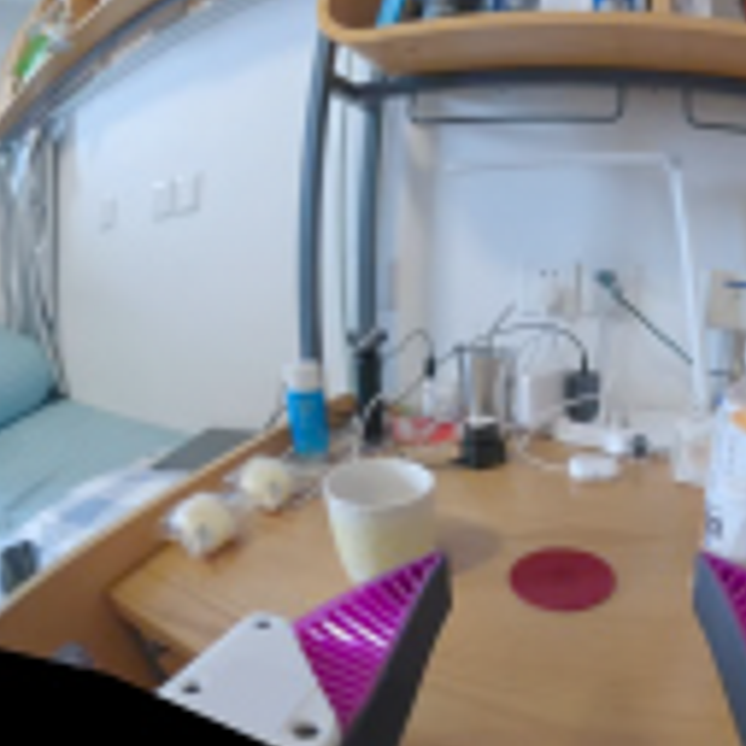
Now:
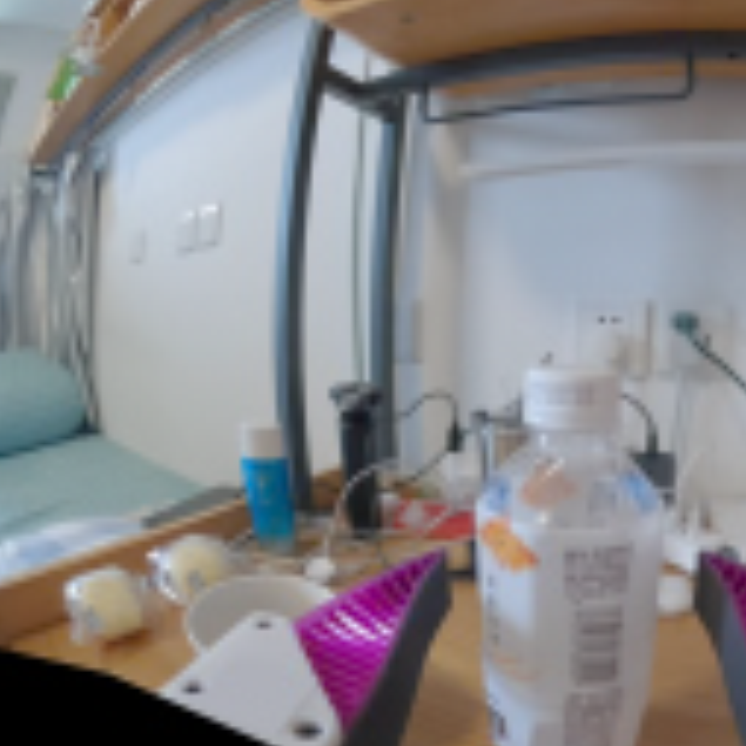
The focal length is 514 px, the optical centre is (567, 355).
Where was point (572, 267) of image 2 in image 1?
[521, 235]
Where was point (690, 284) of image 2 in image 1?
[610, 249]
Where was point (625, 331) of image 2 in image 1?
[561, 283]
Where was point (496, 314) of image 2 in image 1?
[460, 270]
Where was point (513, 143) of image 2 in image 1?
[475, 135]
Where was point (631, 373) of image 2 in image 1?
[565, 314]
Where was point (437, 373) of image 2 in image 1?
[412, 316]
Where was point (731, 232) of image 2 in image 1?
[642, 212]
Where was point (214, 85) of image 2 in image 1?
[185, 59]
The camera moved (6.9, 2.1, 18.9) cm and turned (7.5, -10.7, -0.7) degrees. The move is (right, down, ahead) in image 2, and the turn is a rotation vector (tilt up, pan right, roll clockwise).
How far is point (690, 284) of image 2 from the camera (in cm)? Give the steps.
Match in image 1: (610, 249)
Lens distortion: small
Corrected for the turn = (610, 249) rotated by (-7.5, 10.7, 0.7) degrees = (709, 317)
Disparity in y = 317 - 284 = 33 px
Pixels from centre = 317 - 355 = -38 px
Depth = (focal length * move down - pixels from centre * move ahead) / disparity = (514 * 2.1 - (-38) * 18.9) / 33 = (1079.4 - (-718.2)) / 33 = 1797.6 / 33 = 54.5 cm
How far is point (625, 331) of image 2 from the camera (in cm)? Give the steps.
Match in image 1: (561, 283)
Lens distortion: small
Corrected for the turn = (561, 283) rotated by (-7.5, 10.7, 0.7) degrees = (658, 351)
Disparity in x = 658 - 625 = 33 px
Pixels from centre = 658 - 567 = 91 px
Depth = (focal length * move right - pixels from centre * move ahead) / disparity = (514 * 6.9 - 91 * 18.9) / 33 = (3546.6 - 1719.9) / 33 = 1826.7 / 33 = 55.4 cm
